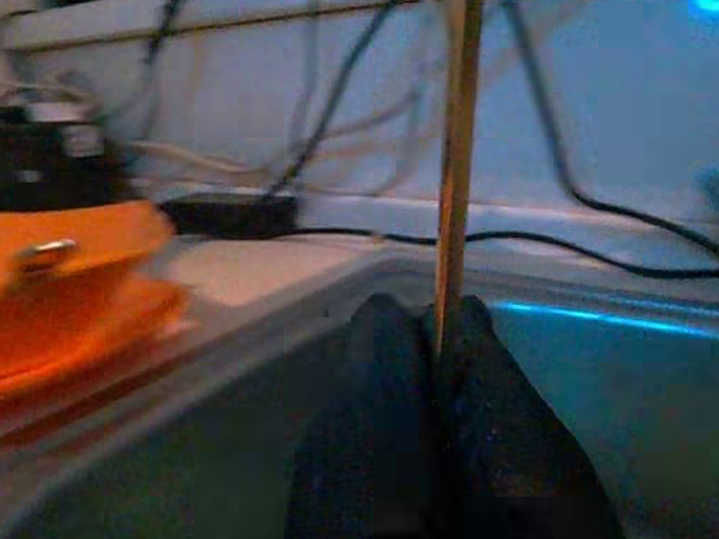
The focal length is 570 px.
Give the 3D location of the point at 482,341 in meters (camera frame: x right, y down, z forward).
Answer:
(0.017, 0.010, 0.077)

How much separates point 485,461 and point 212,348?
0.838 feet

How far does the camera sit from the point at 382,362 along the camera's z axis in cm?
7.3

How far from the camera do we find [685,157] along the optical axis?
0.375m

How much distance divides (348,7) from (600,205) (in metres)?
0.256

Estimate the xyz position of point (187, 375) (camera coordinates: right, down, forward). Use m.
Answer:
(-0.084, 0.052, 0.275)

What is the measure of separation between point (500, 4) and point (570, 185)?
13.9 centimetres

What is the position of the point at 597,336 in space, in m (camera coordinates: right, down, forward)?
(0.148, 0.042, 0.343)

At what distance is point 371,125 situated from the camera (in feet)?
1.659

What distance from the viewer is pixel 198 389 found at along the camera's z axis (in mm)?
268

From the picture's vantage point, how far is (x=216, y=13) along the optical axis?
20.96 inches

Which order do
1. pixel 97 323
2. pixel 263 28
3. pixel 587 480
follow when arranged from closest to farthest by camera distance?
pixel 587 480
pixel 97 323
pixel 263 28

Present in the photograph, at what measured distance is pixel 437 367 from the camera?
76mm

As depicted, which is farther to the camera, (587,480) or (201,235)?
(201,235)

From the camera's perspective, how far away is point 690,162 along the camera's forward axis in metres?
0.374

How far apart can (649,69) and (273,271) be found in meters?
0.299

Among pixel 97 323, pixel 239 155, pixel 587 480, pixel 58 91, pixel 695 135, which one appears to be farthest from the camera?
pixel 58 91

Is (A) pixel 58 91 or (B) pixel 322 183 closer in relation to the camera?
(B) pixel 322 183

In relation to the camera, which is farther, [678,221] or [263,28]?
[263,28]

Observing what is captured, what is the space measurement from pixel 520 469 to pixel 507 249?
1.299 feet

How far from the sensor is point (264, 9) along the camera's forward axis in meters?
0.502

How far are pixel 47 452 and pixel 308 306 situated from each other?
0.581 feet

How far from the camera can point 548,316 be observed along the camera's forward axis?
351 mm
